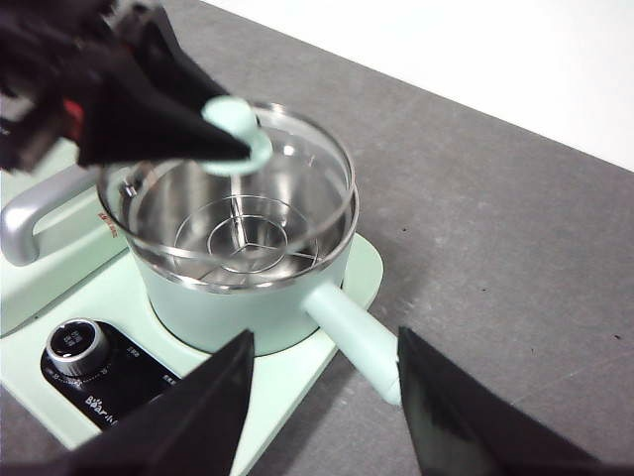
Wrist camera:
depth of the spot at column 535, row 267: 47.4 centimetres.
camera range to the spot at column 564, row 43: 56.5 centimetres.
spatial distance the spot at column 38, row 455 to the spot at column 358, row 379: 23.7 centimetres.
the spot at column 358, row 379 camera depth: 37.1 centimetres.
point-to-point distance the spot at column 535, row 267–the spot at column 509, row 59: 30.9 centimetres.
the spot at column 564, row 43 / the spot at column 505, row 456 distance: 63.3 centimetres.
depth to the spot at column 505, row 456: 6.7 centimetres.
